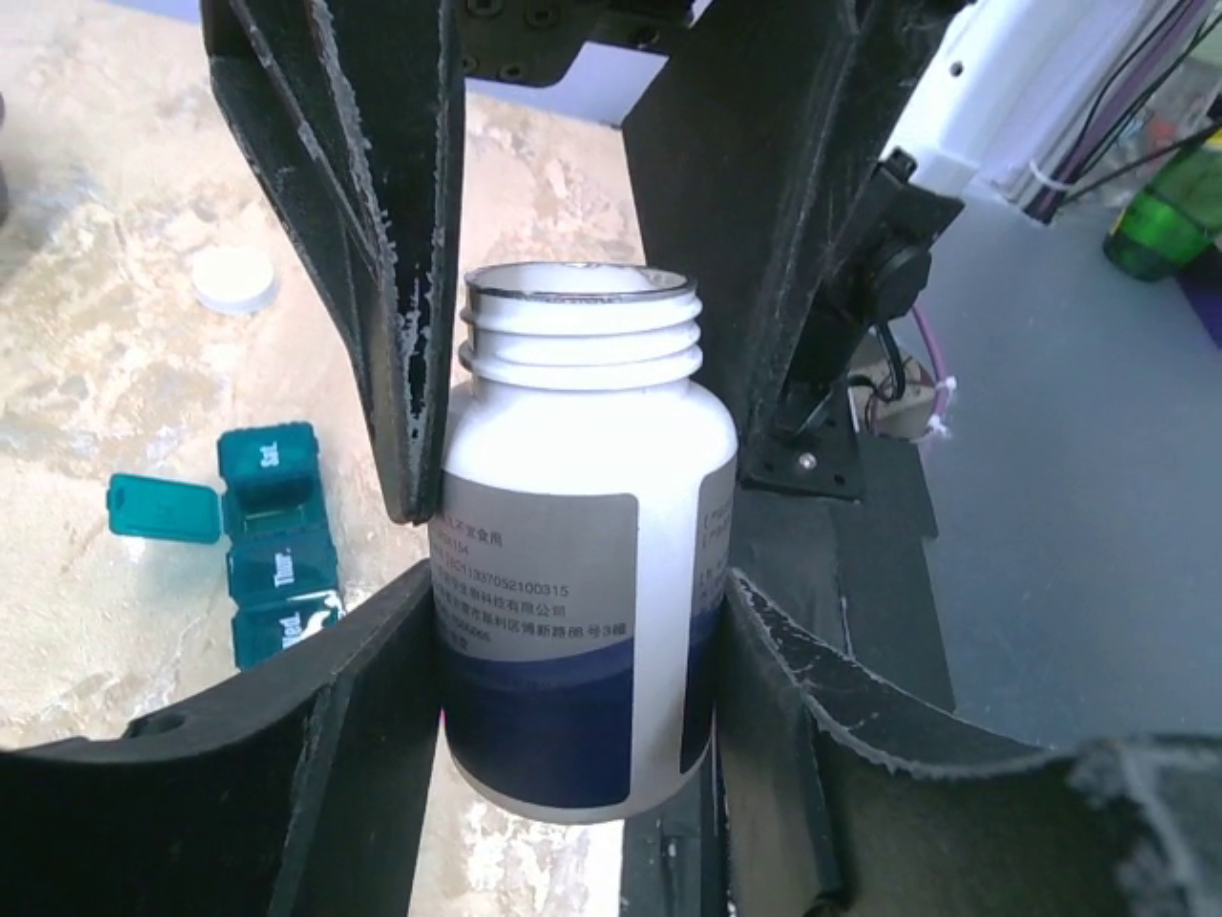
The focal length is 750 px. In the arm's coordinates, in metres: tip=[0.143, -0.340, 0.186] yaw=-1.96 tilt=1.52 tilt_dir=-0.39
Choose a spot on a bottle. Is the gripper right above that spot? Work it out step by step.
Bottle: pixel (579, 533)
Spot straight below the gripper: (582, 587)
Offset right in the picture ≈ -0.007 m
Offset up in the picture ≈ -0.019 m (measured parallel to the ground, though from here the point appears above the landing spot)
Picture right, in the arm's axes = (cos(yaw), sin(yaw)) = (cos(-1.96), sin(-1.96)) = (-0.379, -0.925)
Picture up, in the arm's axes = (-sin(yaw), cos(yaw)) = (0.925, -0.379)
Move = offset right × picture right + offset up × picture up = -0.007 × (-0.379, -0.925) + (-0.019) × (0.925, -0.379) = (-0.015, 0.014) m
New position = tip + move = (0.143, -0.340) + (-0.015, 0.014) = (0.128, -0.326) m
Distance to move = √((-0.015)² + 0.014²) = 0.021 m
Lined up (within 0.02 m)? 0.021 ≥ 0.02, so no
